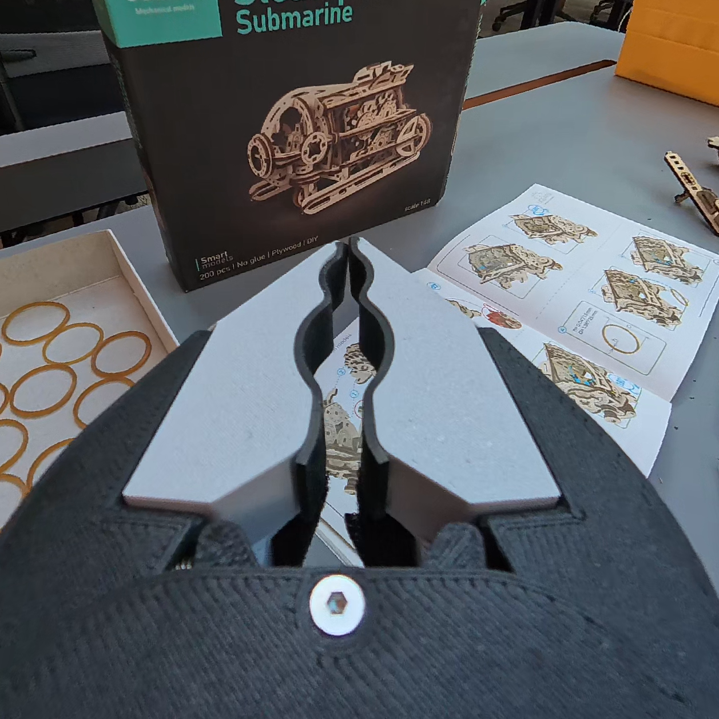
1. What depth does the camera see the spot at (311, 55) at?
Roughly 0.194 m from the viewpoint.
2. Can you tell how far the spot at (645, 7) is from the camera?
Somewhere near 0.464 m.
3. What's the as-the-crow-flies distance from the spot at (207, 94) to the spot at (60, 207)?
About 0.188 m.
